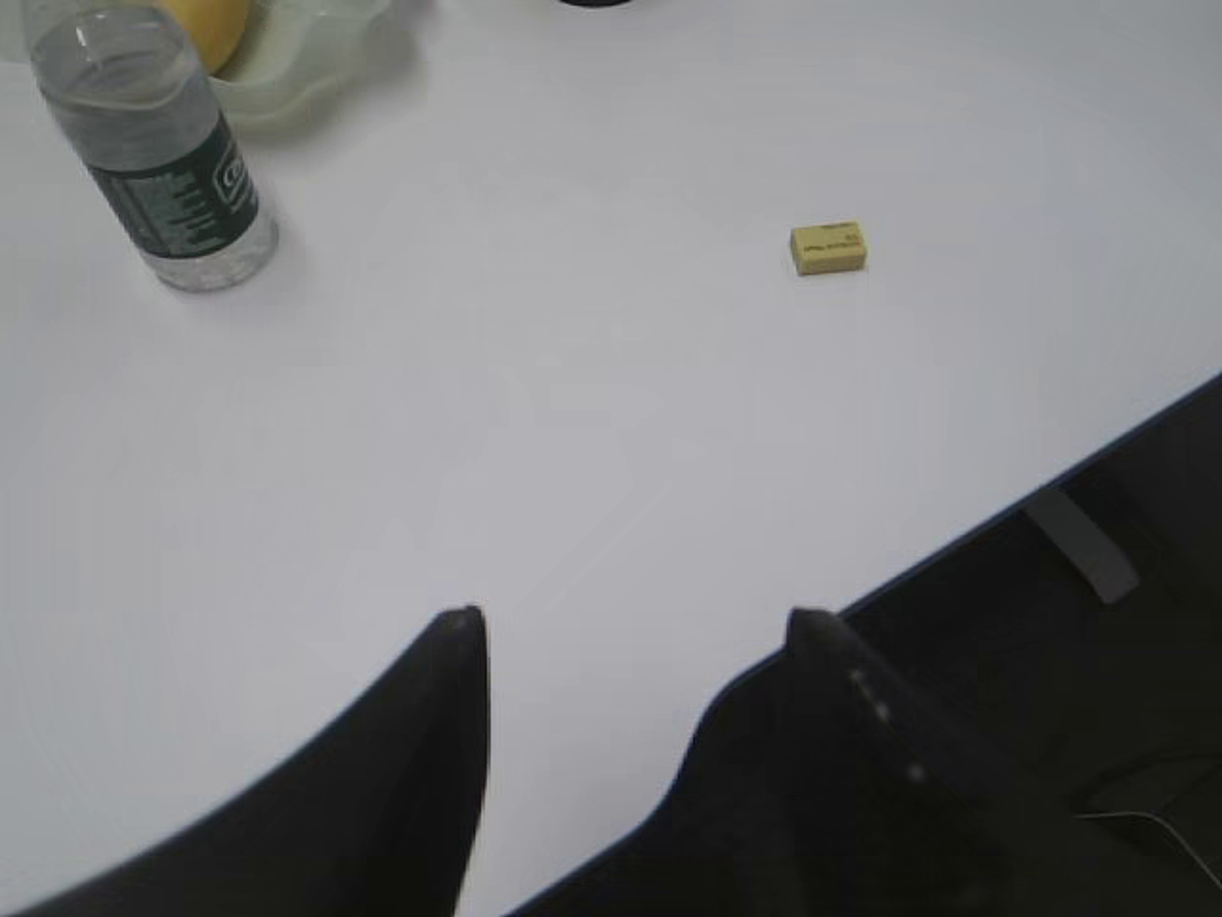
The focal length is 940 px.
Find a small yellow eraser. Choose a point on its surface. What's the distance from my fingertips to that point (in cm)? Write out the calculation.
Where the fingertips would meet: pixel (632, 701), depth ≈ 12.0 cm
Small yellow eraser: pixel (825, 249), depth ≈ 44.0 cm
Forward = object depth − fingertip depth = 44.0 − 12.0 = 32.0 cm
Right of the fingertips ≈ 9.8 cm
Down from the fingertips ≈ -11.7 cm
Total distance = √(forward² + right² + down²) = √(32.0² + 9.8² + (-11.7)²) = 35.5 cm
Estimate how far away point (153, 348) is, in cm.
42.1
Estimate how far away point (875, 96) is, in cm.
51.5
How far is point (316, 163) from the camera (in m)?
0.486
